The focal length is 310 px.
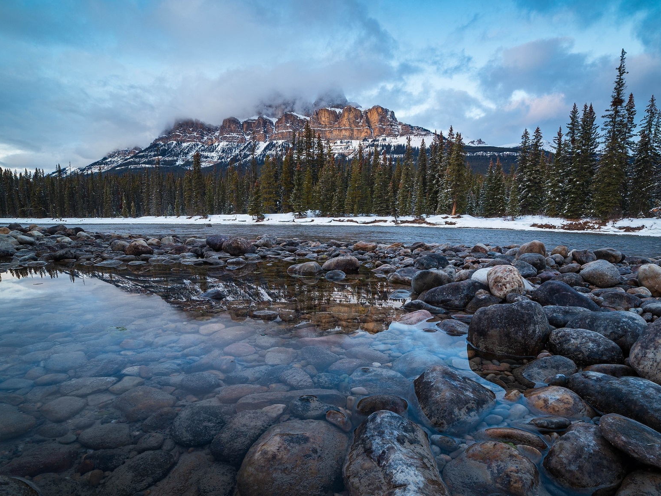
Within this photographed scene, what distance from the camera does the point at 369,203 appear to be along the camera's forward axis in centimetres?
5908

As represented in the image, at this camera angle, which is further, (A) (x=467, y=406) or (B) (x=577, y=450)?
(A) (x=467, y=406)

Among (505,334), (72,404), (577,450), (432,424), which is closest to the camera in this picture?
(577,450)

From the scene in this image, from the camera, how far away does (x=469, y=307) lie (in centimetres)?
540

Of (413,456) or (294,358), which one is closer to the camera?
(413,456)

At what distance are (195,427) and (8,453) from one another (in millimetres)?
1089

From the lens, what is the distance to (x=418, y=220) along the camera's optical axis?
138 feet

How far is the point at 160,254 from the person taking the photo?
1189 centimetres

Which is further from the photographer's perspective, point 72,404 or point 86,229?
point 86,229

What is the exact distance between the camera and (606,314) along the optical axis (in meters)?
3.51

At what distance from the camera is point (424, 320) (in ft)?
16.1

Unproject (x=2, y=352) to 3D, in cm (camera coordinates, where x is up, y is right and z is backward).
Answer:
(-115, -356, -394)

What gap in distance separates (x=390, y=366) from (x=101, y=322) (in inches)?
165

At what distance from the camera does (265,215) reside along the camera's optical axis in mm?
52462

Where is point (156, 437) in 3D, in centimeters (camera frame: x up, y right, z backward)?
(-137, -124, -246)

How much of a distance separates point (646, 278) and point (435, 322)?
476cm

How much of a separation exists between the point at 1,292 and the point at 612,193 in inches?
1622

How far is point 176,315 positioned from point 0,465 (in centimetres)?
304

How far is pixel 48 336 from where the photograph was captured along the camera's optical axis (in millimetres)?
4432

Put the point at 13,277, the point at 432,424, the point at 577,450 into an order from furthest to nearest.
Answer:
the point at 13,277 > the point at 432,424 > the point at 577,450

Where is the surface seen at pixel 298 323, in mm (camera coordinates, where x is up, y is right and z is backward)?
(-1144, -443, -4835)

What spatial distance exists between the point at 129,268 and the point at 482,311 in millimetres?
9707

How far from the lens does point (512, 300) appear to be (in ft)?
16.6
